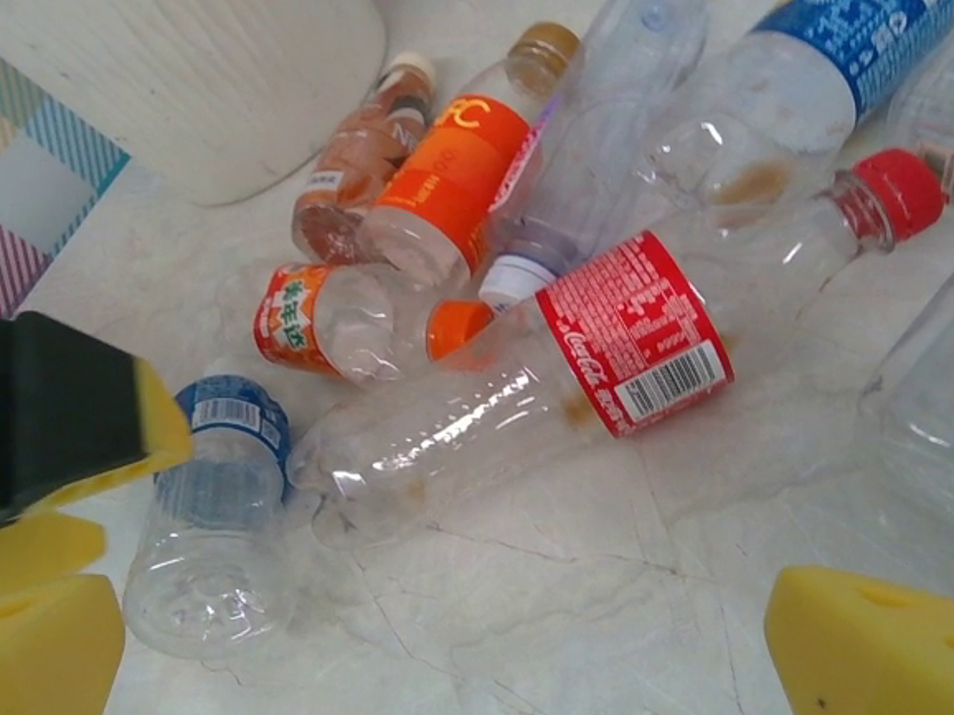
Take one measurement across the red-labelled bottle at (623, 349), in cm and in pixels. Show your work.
Physical span ≈ 5.9 cm
Edges: (586, 266), (655, 421)
Apparent span = sqrt((655 - 586)^2 + (421 - 266)^2) = 170 px
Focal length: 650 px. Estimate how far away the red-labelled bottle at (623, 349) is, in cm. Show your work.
Depth = focal length * physical span / apparent span = 650 * 5.9 / 170 = 22.6 cm
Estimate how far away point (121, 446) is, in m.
0.19
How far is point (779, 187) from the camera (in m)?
0.25
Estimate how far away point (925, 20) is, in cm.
23.3
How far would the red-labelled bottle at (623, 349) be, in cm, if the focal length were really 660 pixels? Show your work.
Depth = focal length * physical span / apparent span = 660 * 5.9 / 170 = 22.9 cm
